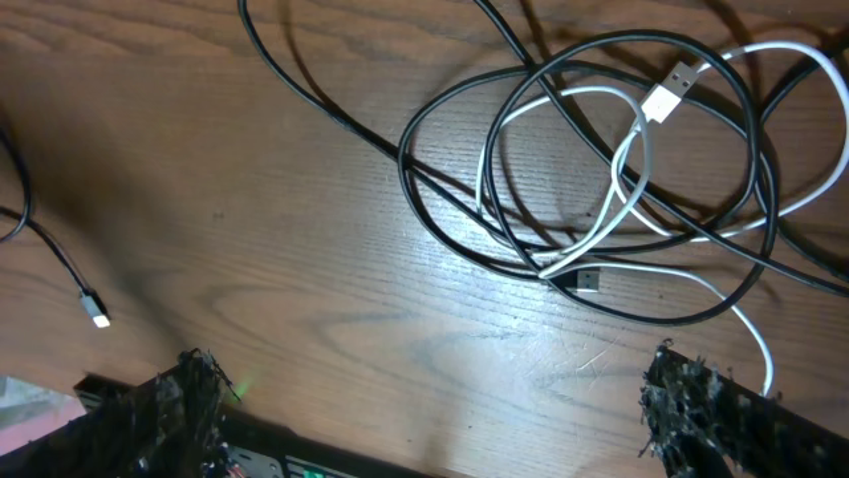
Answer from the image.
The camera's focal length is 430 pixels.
Prompt: How should I move — left/right, up/down — so the gripper aims at the white USB plug near <677, 86>? Spell it out.
Response: right twelve centimetres and up five centimetres

Prompt: Say how far the tool tip is from the black plug near <583, 278>. Spell it out.
Response: twenty centimetres

Prompt: Is the white USB plug near <677, 86> beyond where the jaws end up after a 17 centimetres advance along their pointing direction?
Response: no

